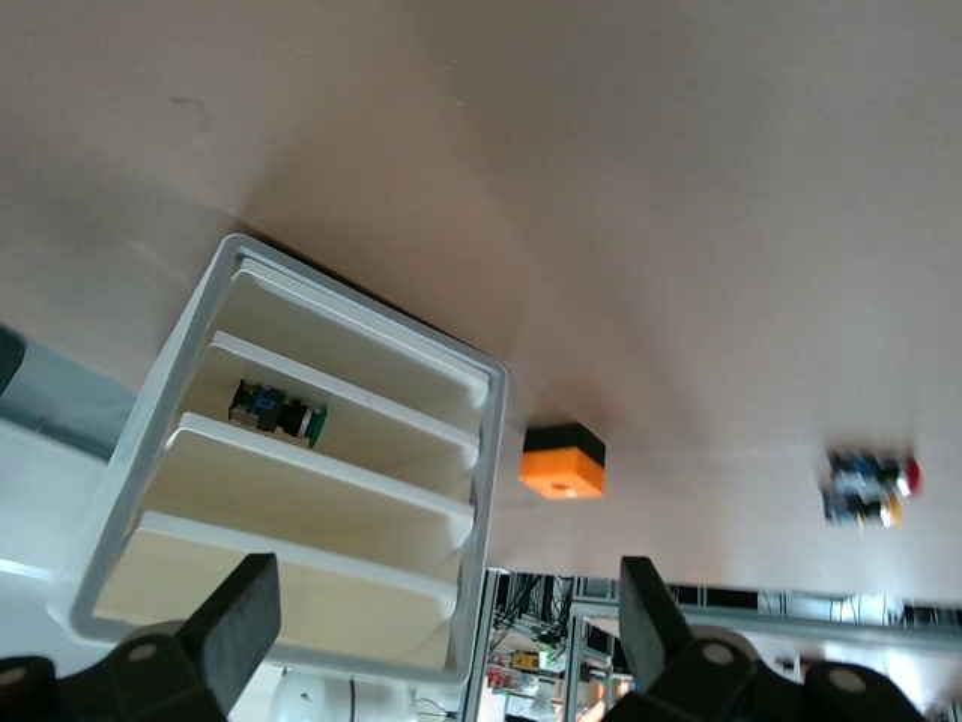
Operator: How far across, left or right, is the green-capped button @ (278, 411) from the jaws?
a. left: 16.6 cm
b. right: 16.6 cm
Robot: a
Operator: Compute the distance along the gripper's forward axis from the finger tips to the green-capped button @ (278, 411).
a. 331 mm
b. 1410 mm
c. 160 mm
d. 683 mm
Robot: a
